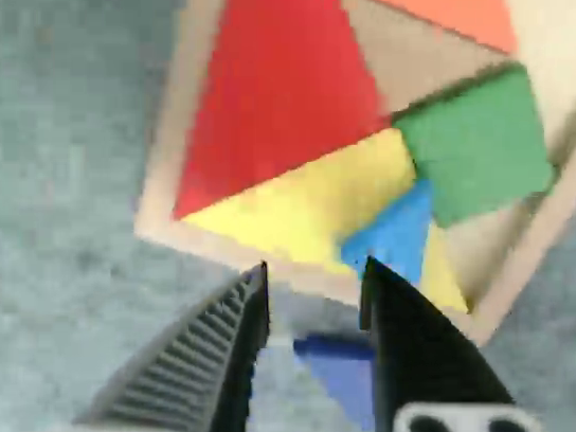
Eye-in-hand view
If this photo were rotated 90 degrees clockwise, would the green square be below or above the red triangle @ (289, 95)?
Below.
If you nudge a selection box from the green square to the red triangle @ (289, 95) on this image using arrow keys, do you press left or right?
Left.
